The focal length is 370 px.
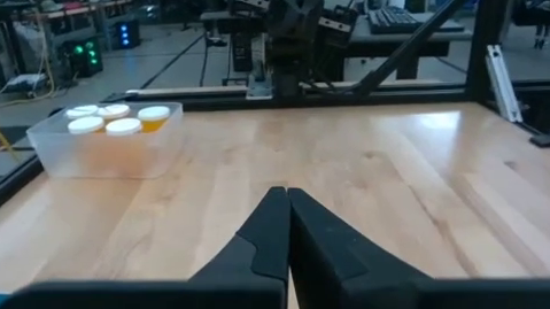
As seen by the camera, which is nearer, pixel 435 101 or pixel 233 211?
pixel 233 211

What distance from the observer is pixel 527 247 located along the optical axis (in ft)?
1.14

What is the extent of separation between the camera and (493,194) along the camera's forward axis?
428mm

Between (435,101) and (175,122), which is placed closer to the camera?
(175,122)

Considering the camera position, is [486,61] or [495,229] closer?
[495,229]

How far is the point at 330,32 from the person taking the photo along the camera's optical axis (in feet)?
1.80

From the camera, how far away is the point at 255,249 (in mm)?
69

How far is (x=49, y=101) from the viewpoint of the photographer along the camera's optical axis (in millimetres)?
3561

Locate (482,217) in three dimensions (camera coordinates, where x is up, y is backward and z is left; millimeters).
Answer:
(-64, -390, -211)

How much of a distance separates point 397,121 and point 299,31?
9.86 inches

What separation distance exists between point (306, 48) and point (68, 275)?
516mm

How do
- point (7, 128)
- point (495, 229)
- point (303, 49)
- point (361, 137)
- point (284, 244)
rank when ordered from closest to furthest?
point (284, 244) → point (495, 229) → point (361, 137) → point (303, 49) → point (7, 128)

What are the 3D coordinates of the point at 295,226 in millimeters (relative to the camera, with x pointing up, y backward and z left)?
(-16, -85, -5)

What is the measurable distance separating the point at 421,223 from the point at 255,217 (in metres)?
0.34

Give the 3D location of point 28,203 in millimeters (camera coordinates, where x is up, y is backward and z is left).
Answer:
(-59, -428, 295)

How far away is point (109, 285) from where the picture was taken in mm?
35

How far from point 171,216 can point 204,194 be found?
5.4cm

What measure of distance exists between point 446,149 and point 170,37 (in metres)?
4.61

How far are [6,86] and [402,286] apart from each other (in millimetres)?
4552

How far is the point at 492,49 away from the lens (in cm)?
67.6

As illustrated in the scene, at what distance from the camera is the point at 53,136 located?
0.46 meters

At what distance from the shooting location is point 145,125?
50.9 centimetres

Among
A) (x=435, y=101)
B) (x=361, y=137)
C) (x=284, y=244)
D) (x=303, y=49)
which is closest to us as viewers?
(x=284, y=244)
